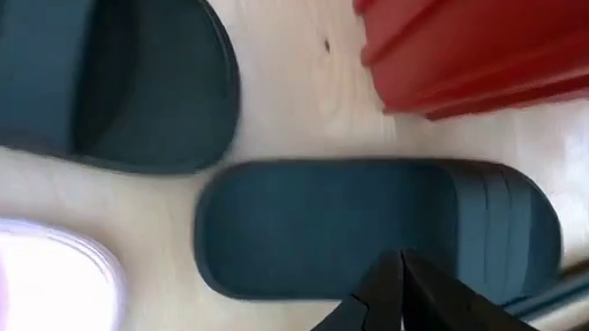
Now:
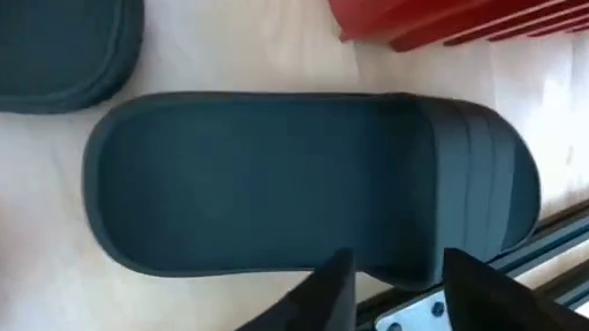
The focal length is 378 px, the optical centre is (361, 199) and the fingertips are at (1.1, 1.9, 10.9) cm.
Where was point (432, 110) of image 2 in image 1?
[455, 170]
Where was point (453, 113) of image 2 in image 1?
[473, 172]
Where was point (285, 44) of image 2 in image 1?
[339, 118]
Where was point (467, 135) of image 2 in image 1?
[485, 190]
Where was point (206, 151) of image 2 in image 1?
[280, 204]
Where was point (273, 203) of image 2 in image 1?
[328, 245]
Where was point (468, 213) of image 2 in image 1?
[487, 257]
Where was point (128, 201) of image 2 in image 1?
[222, 242]
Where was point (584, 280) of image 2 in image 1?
out of view
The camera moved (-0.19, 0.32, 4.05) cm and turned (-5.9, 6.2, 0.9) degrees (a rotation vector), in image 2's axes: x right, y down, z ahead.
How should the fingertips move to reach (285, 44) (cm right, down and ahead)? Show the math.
In image 1: (339, 118)
Lens distortion: small
Without the rotation = (339, 118) rotated by (5.9, -6.2, -0.9) degrees = (295, 76)
Disparity in y = 76 − 44 = 32 px
Pixels from centre = 76 − 199 = -123 px
Depth = (focal length × move down − pixels from centre × move ahead) ÷ disparity = (378 × 0.32 − (-123) × 4.05) ÷ 32 = (120.96 − (-498.15)) ÷ 32 = 619.11 ÷ 32 = 19.3 cm
Right of the camera = (x − centre x) × depth ÷ focal length = (285 − 361) × 19.3 ÷ 378 = -3.9 cm
Down from the camera = (y − centre y) × depth ÷ focal length = (44 − 199) × 19.3 ÷ 378 = -7.9 cm
Offset = (right, down, depth) − fingertips = (-3.9, -7.9, 19.3) − (1.1, 1.9, 10.9) = (-5.0, -9.8, 8.4) cm
Between the fingers? no
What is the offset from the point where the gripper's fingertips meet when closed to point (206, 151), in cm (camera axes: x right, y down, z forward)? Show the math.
In image 1: (280, 204)
Lens distortion: small
Without the rotation = (280, 204) rotated by (5.9, -6.2, -0.9) degrees = (235, 166)
Disparity in x = 235 − 206 = 29 px
Pixels from centre = 235 − 361 = -126 px
Depth = (focal length × move right − pixels from centre × move ahead) ÷ disparity = (378 × (-0.19) − (-126) × 4.05) ÷ 29 = (-71.82 − (-510.3)) ÷ 29 = 438.48 ÷ 29 = 15.1 cm
Right of the camera = (x − centre x) × depth ÷ focal length = (206 − 361) × 15.1 ÷ 378 = -6.2 cm
Down from the camera = (y − centre y) × depth ÷ focal length = (151 − 199) × 15.1 ÷ 378 = -1.9 cm
Offset = (right, down, depth) − fingertips = (-6.2, -1.9, 15.1) − (1.1, 1.9, 10.9) = (-7.3, -3.8, 4.2) cm
Between the fingers? no
